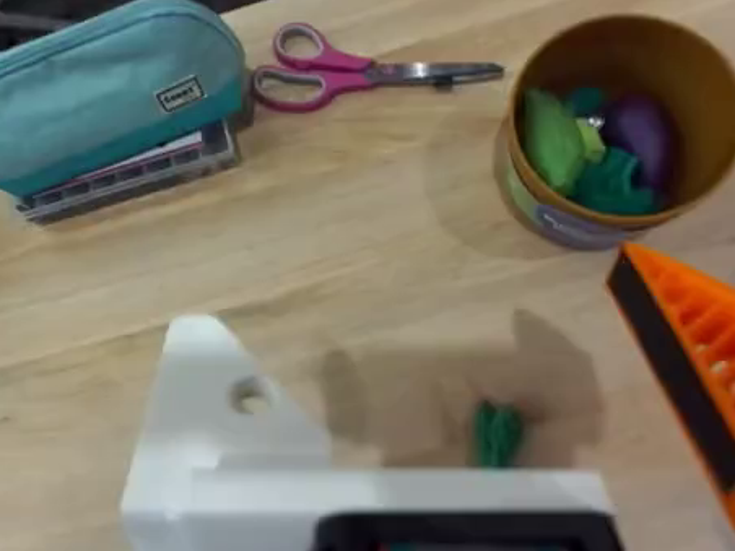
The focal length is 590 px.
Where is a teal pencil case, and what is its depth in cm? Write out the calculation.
Position in the image: (78, 91)
Opposite edges: (54, 32), (100, 168)
Size in the image = √((100 - 54)² + (168 - 32)²) = 144 px
Real size ≈ 11.0 cm
Distance = focal length × real size / size in the image = 590 × 11.0 / 144 = 45.1 cm
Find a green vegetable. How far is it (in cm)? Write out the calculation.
Position in the image: (498, 434)
Opposite edges: (474, 433), (522, 433)
Size in the image = 522 - 474 = 48 px
Real size ≈ 3.4 cm
Distance = focal length × real size / size in the image = 590 × 3.4 / 48 = 41.8 cm
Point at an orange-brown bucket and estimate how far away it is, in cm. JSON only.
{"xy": [625, 125], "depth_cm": 43.6}
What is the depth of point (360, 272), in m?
0.487
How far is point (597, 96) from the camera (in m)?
0.453
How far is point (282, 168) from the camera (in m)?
0.530
